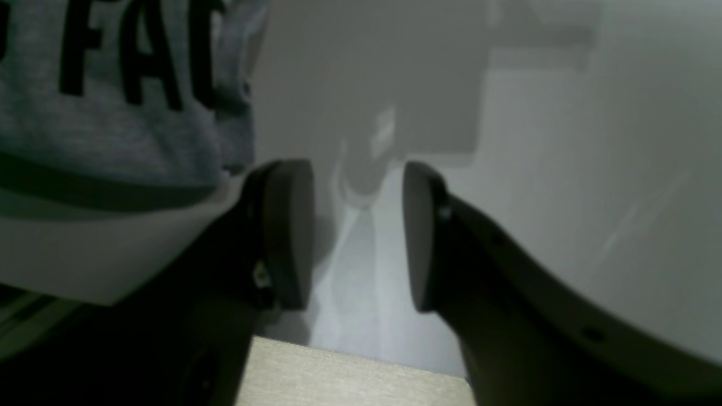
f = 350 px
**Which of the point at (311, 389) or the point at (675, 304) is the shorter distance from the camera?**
the point at (675, 304)

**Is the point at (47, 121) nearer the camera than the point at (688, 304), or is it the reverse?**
the point at (47, 121)

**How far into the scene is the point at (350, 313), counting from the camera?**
16.1 cm

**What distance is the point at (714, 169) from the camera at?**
15.0 cm

